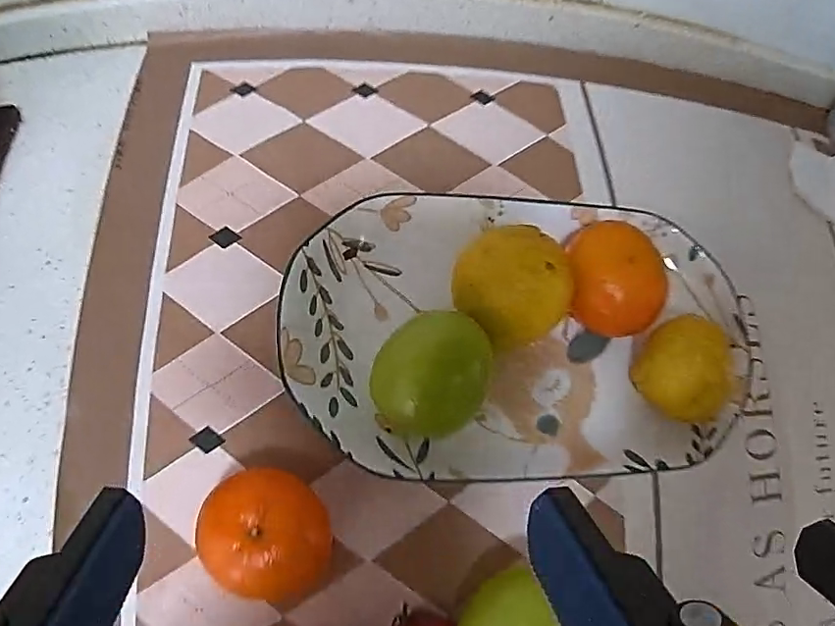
- the orange located at 266,539 breadth (inches): 2.4
- larger camera distance the orange located at 266,539 or the patterned plate: patterned plate
